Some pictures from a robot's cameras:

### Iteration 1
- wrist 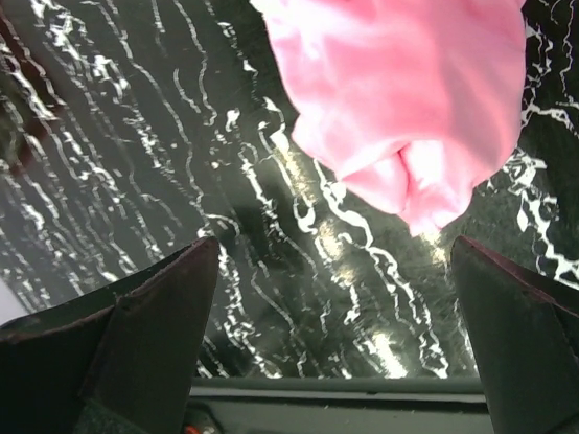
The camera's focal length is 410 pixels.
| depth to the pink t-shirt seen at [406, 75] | 19.7 centimetres |

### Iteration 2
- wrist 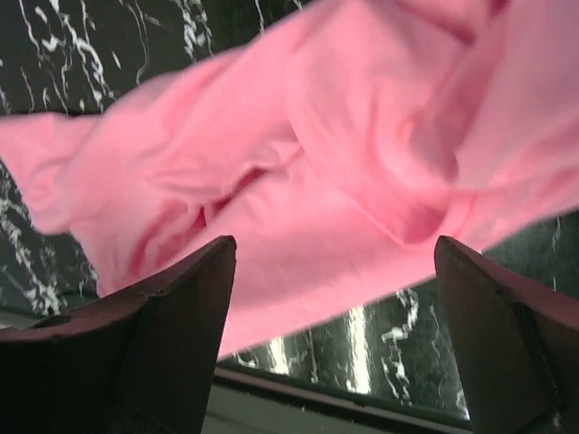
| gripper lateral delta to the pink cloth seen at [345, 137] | 0.6 centimetres right |
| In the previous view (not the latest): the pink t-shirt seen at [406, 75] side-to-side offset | 3.5 centimetres right |
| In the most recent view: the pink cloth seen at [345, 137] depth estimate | 23.5 centimetres |
